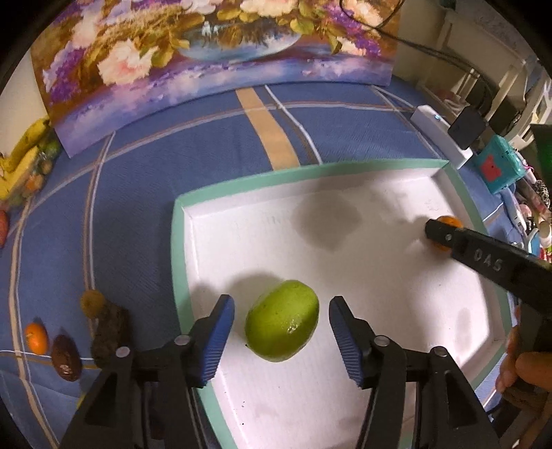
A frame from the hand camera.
Prompt: depth of the point at [298, 213]
Response: about 167 millimetres

Prompt: Estimate the real-world distance between the point at [224, 250] and the point at [298, 213].
Response: about 65 millimetres

Prompt: From this vantage point, how far off is the point at [224, 250]?
Response: about 151 millimetres

